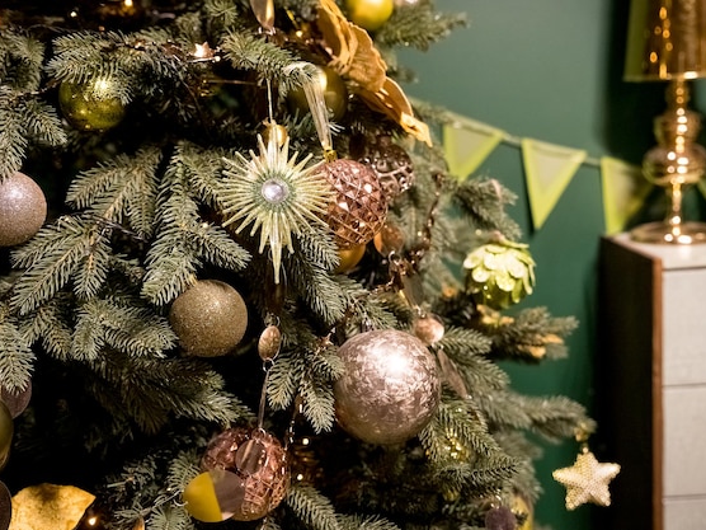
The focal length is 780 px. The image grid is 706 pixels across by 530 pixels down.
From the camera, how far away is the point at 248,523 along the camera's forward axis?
0.88 m

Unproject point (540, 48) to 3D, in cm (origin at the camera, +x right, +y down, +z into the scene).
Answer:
(36, -41, 150)

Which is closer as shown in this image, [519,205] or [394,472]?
[394,472]

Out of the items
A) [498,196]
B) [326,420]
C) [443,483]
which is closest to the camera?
[326,420]

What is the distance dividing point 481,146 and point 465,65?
0.52ft

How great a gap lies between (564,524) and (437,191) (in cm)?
92

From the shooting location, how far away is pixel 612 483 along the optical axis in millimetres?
1520

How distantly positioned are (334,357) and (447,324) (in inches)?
13.6

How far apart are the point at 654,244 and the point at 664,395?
10.8 inches

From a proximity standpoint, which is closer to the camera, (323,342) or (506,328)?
(323,342)

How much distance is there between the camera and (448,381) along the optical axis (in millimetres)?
915

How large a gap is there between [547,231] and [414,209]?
61 cm

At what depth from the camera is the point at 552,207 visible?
1547 mm

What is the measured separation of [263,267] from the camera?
818 millimetres

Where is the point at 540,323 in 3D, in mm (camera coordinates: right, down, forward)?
(280, 87, 1164)

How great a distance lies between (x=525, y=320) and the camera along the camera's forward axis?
117 centimetres

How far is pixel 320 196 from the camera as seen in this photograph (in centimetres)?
74

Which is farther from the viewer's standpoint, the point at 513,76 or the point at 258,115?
the point at 513,76

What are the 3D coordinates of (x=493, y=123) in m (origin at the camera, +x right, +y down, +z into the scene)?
(0.27, -0.27, 1.52)

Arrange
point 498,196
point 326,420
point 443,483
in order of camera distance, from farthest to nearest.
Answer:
point 498,196 > point 443,483 > point 326,420

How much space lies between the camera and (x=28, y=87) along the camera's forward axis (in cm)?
80

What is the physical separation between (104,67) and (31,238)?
0.61 feet

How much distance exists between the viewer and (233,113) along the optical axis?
93 cm
